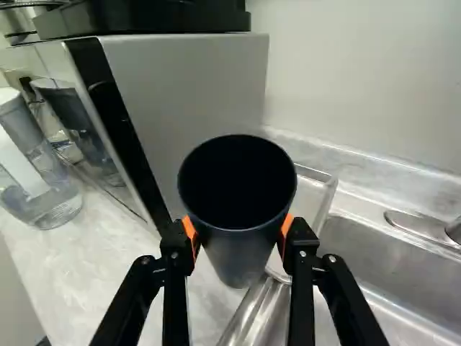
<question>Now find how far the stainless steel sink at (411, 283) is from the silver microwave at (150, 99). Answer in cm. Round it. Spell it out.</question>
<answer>Sixty-one centimetres</answer>
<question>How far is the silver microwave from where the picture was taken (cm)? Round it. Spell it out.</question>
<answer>Twenty centimetres</answer>
